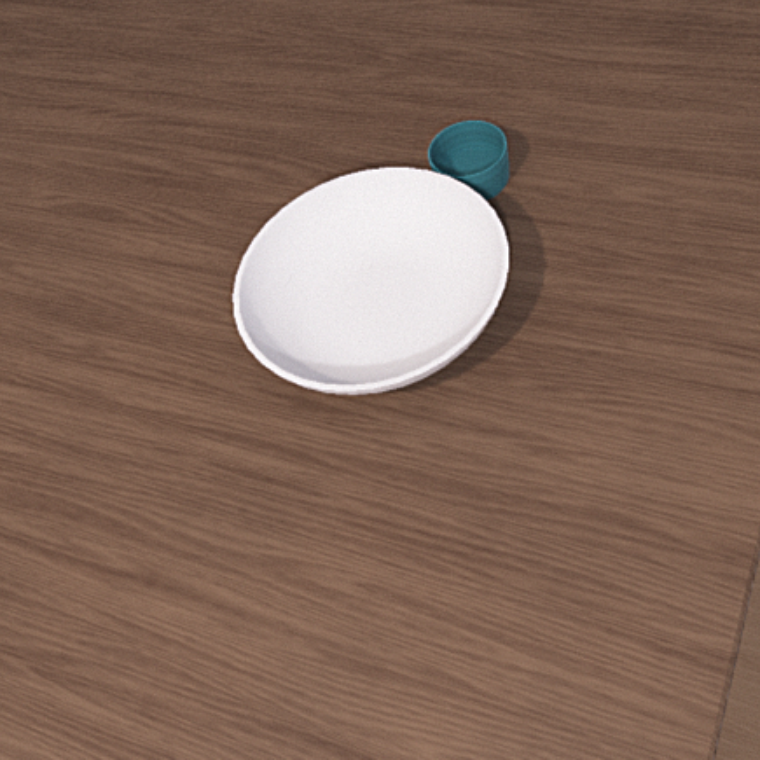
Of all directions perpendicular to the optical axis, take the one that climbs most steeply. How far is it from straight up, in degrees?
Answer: 54
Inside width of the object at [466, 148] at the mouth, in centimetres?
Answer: 4.3
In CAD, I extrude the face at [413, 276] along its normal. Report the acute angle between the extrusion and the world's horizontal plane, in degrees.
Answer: 90
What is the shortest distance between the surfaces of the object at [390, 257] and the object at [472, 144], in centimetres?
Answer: 1.3
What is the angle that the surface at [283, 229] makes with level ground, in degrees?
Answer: 65
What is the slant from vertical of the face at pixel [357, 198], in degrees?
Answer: 33
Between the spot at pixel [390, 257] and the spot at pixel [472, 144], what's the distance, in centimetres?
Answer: 9.2
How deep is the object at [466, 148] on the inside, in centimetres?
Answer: 2.2
